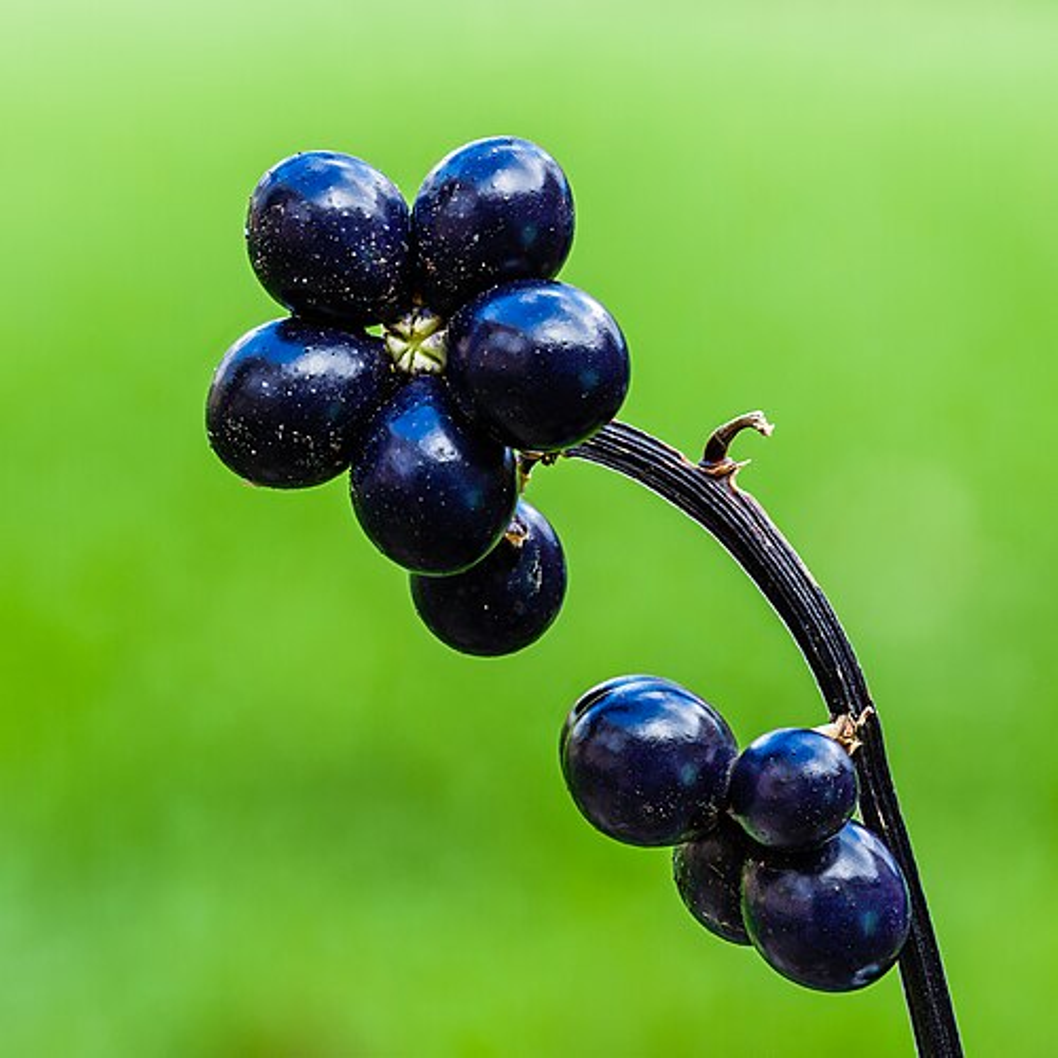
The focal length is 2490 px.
**will need to grip the berry cluster @ (x=424, y=371), how wide is it**
0.022 m, roughly.

**What distance separates the berry cluster @ (x=424, y=371) from the camera?**
Maybe 0.131 m.

